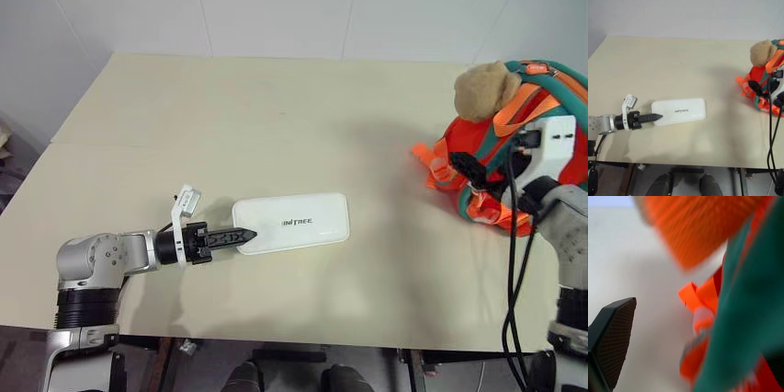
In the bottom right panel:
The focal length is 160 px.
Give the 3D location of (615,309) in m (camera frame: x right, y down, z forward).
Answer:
(-0.032, 0.007, 0.072)

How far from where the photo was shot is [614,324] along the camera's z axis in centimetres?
6.9

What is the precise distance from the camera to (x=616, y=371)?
0.232 ft

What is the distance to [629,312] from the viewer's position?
8.9 cm

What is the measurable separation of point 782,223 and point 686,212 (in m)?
0.031

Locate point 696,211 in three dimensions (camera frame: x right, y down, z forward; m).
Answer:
(0.003, -0.026, 0.051)

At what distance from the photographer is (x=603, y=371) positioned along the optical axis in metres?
0.060

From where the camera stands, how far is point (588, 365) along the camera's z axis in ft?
0.184

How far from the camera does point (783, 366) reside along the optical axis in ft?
0.233

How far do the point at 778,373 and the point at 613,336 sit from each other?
0.075 metres

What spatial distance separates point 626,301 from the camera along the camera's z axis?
87 mm

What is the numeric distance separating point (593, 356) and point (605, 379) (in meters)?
0.013

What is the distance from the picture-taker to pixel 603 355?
6.0 centimetres

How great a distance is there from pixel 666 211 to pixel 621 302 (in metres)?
0.053

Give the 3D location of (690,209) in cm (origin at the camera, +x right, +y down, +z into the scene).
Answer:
(0.1, -2.7, 5.2)

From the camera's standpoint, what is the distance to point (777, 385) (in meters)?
0.069
